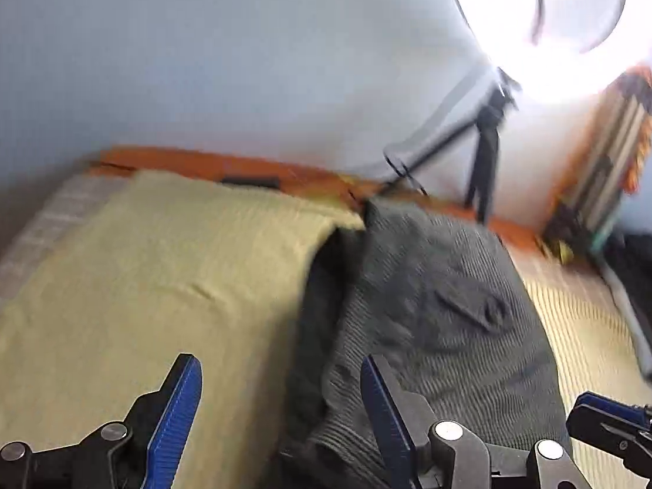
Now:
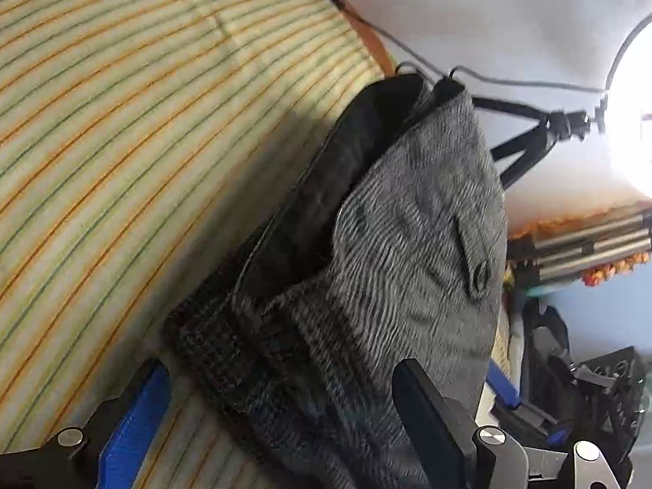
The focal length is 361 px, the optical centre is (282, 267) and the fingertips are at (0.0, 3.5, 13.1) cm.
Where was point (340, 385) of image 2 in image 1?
[372, 473]
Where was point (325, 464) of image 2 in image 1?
out of view
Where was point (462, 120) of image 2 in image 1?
[390, 229]
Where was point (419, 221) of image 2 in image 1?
[402, 328]
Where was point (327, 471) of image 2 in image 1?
out of view
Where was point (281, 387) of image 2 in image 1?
out of view
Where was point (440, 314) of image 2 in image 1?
[465, 374]
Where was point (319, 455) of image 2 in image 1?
out of view
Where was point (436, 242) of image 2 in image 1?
[429, 327]
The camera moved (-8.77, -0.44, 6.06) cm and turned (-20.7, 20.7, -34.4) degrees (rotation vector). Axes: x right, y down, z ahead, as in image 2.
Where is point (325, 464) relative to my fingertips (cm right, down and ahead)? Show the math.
In image 1: out of view, so can't triangulate
Estimated depth ≈ 12.2 cm
Right of the camera ≈ 1.6 cm
Down from the camera ≈ 7.5 cm
Offset = (right, down, depth) - fingertips = (1.6, 7.5, 12.2) - (0.0, 3.5, 13.1) = (1.6, 4.0, -0.9) cm
Between the fingers? no
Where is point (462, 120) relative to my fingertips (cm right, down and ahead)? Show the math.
In image 1: (390, 229)
Lens distortion: too large to triangulate
Estimated depth ≈ 17.3 cm
Right of the camera ≈ 10.1 cm
Down from the camera ≈ -8.3 cm
Offset = (right, down, depth) - fingertips = (10.1, -8.3, 17.3) - (0.0, 3.5, 13.1) = (10.1, -11.8, 4.2) cm
Between the fingers? no
